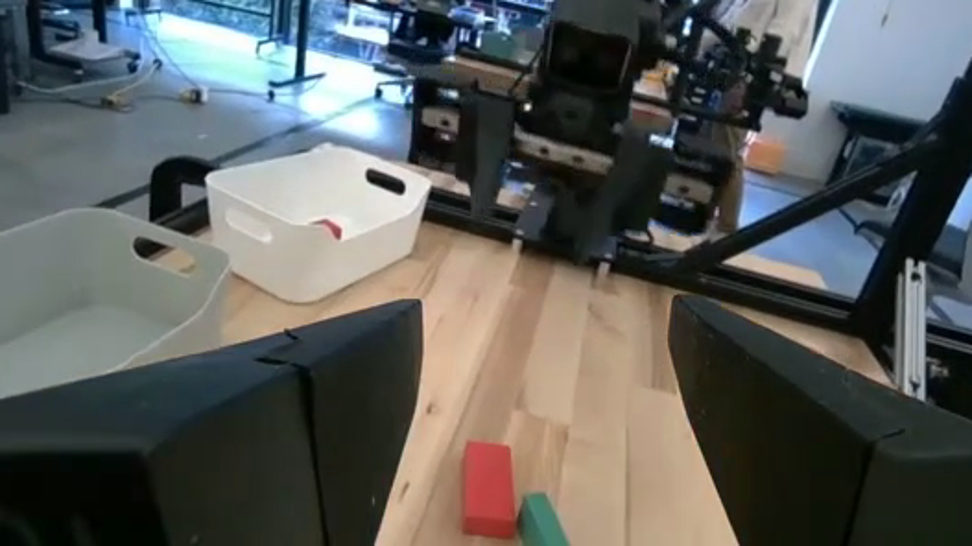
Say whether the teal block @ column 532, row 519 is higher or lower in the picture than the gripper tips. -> Lower.
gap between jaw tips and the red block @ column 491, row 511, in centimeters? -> 28.3 cm.
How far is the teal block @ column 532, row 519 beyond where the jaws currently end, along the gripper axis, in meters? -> 0.166 m.
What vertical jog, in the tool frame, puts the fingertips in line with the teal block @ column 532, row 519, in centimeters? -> 22.2 cm down.
